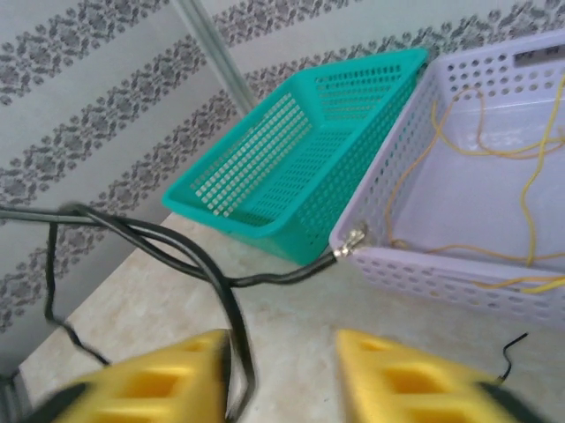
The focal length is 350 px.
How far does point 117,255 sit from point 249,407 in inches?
19.71

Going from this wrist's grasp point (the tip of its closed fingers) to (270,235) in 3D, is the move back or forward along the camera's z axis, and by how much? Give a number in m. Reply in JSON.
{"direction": "forward", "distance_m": 0.234}

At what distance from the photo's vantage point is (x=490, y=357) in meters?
0.260

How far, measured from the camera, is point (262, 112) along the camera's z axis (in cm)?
58.6

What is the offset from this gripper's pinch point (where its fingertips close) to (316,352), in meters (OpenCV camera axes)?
(0.031, 0.096, 0.236)

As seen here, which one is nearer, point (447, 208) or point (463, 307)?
point (463, 307)

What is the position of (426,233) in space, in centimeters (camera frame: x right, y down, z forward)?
(15.2, 2.0, 36.6)

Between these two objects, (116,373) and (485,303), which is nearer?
(116,373)

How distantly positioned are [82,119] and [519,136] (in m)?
0.685

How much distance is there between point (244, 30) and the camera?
0.709m

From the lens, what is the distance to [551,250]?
0.957 ft

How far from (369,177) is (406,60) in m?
0.225

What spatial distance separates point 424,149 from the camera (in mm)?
447

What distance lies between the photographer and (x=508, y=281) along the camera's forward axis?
0.694ft

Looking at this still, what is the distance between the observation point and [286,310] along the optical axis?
0.384 metres

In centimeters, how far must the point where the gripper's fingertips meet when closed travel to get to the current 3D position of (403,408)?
4.1

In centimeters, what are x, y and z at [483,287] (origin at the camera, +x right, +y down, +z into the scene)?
(14.3, 5.2, 24.6)

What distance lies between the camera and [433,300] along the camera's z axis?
0.991ft

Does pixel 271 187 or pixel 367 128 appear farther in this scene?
pixel 271 187

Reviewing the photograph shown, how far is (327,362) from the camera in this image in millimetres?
73

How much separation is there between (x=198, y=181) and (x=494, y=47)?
429 mm

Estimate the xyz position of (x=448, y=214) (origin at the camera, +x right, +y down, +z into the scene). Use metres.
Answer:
(0.177, -0.001, 0.371)

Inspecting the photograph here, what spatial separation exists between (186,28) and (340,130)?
0.418 metres

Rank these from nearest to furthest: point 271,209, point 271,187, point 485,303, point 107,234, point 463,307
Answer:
point 485,303, point 463,307, point 271,209, point 271,187, point 107,234

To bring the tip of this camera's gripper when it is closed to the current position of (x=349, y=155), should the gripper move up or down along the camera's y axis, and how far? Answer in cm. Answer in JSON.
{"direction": "up", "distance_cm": 10.0}

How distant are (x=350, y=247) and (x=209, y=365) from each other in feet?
0.827

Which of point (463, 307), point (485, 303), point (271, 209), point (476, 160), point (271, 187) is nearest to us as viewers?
point (485, 303)
